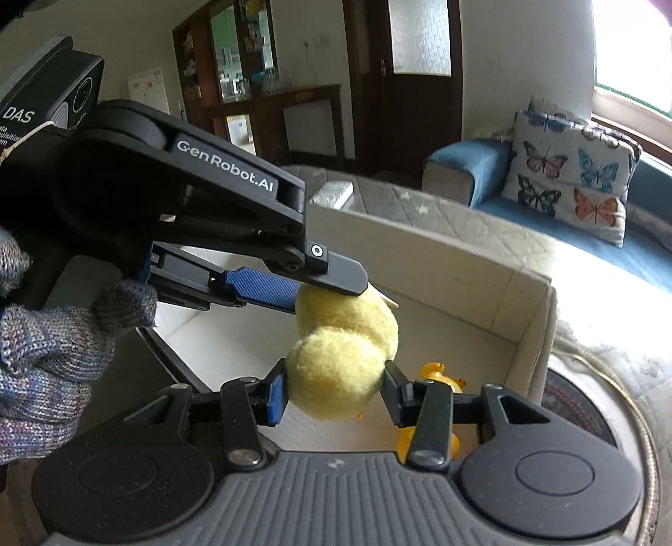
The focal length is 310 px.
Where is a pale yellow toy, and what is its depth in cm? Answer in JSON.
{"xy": [334, 366], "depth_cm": 11.5}
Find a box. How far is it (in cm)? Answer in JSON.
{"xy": [479, 315], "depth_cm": 23.6}
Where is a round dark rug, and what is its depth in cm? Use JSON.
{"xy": [563, 399], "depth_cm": 18.7}
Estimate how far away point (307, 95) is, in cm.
191.2
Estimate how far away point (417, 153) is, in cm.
211.0
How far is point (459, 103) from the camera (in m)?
1.540
